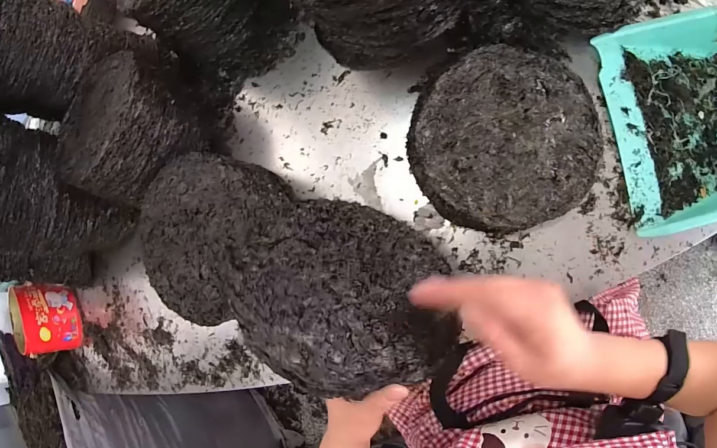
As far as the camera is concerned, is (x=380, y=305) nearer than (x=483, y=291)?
No

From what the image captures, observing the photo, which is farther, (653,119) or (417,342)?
(653,119)

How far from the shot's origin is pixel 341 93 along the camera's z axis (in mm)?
454

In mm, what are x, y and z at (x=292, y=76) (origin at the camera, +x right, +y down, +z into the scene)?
(-99, -205, 480)

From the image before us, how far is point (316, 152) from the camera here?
0.459m

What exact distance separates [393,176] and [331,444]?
301mm

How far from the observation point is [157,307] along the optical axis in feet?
1.831

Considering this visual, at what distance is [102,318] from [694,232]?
40.52 inches

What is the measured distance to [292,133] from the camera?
0.473 m

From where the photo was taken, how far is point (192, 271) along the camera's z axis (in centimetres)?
39.0

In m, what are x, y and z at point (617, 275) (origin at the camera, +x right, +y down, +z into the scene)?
(0.294, 0.066, 0.338)

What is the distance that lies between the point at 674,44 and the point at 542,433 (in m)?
0.486

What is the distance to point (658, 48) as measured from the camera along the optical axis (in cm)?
30.0

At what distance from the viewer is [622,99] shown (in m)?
0.324

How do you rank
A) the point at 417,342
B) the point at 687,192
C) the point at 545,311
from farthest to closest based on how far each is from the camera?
the point at 687,192 > the point at 417,342 > the point at 545,311

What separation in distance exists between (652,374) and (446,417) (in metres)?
0.233

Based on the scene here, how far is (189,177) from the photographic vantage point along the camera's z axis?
15.50 inches

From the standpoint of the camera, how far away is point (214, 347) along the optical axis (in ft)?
1.675

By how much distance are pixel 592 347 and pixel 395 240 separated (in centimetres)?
19.9

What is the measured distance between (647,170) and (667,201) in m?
0.047

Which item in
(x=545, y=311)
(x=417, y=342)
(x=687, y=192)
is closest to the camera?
(x=545, y=311)

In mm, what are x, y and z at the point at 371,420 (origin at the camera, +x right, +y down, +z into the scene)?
(4, 156, 258)

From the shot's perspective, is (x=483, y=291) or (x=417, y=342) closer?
(x=483, y=291)
